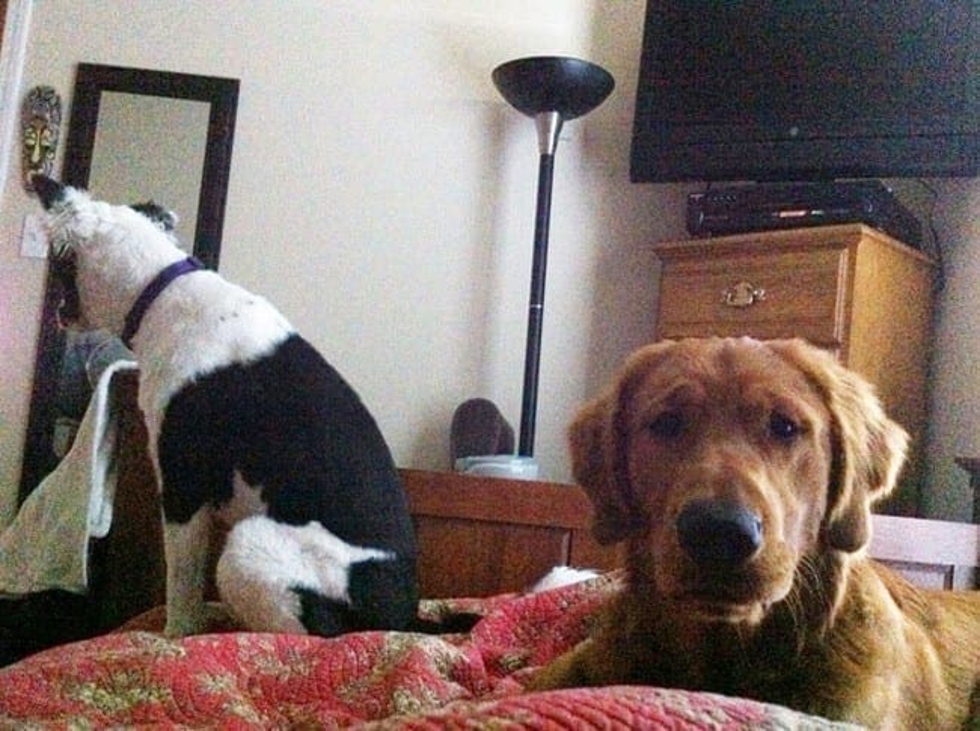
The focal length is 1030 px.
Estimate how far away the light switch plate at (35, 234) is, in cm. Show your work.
Endpoints: (37, 215), (33, 258)
Actual size ~ 12.9 cm
Size in pixels = sqrt((37 - 33)**2 + (258 - 215)**2) = 43 px
Distance from the camera = focal length * actual size / size in pixels = 1030 * 12.9 / 43 = 309.0 cm
